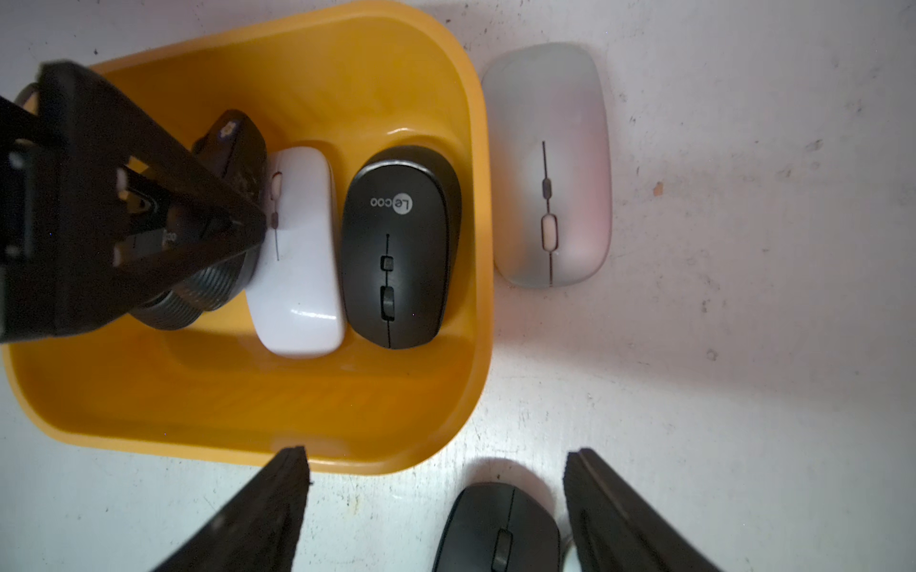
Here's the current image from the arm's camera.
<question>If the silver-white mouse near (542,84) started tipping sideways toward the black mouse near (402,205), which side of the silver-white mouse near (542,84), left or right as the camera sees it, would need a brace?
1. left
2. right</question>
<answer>1. left</answer>
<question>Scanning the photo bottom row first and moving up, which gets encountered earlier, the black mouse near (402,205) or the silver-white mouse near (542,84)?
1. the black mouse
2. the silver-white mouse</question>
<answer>1. the black mouse</answer>
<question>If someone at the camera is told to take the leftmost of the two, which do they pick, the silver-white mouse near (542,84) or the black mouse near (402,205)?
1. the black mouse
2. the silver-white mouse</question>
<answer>1. the black mouse</answer>
